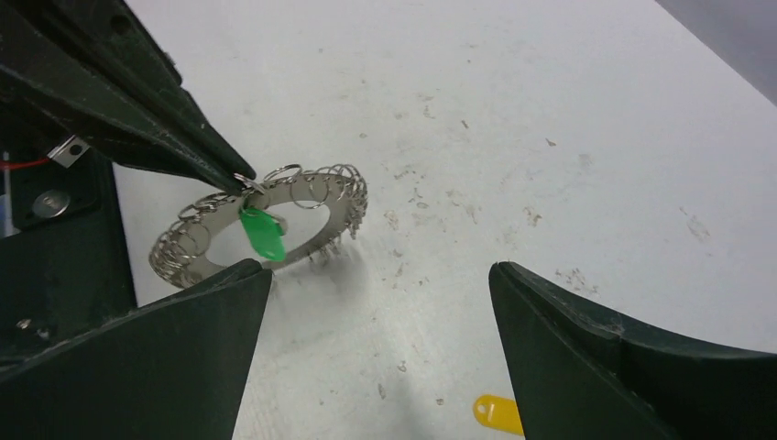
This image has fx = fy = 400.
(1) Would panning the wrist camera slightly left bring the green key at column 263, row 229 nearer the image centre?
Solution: Yes.
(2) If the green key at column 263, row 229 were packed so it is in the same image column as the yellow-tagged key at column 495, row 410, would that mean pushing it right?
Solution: Yes.
